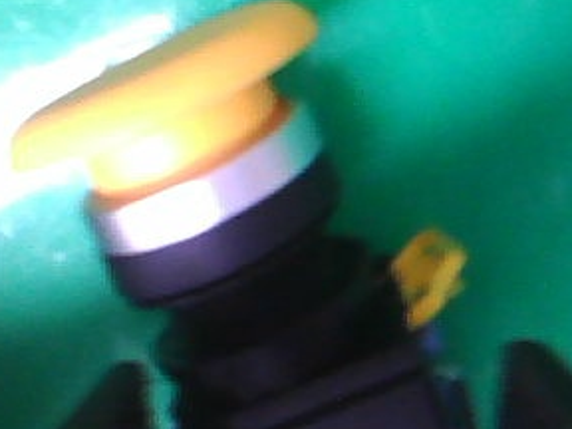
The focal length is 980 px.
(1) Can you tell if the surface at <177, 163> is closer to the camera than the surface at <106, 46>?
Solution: Yes
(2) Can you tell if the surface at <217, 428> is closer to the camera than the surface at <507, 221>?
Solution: Yes
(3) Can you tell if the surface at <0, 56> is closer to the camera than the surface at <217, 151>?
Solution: No
